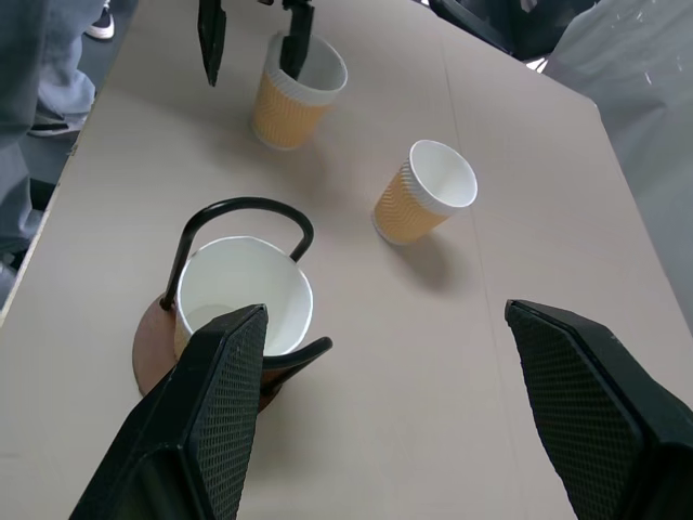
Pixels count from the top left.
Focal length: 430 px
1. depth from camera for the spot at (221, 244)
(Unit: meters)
0.223 m
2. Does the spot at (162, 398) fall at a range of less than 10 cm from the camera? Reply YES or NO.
YES
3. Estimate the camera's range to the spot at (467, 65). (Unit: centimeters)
67.7 cm
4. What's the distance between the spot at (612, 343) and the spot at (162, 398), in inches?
3.0 in
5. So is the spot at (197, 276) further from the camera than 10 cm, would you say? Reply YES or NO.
YES
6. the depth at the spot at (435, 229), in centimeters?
45.6 cm
